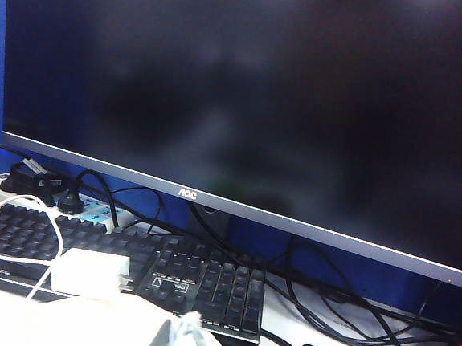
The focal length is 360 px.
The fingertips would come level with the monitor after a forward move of 30 centimeters.
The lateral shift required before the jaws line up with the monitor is 9 centimeters to the right.
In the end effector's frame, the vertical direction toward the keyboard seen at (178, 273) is down.
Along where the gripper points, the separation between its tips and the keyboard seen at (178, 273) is 26 centimeters.
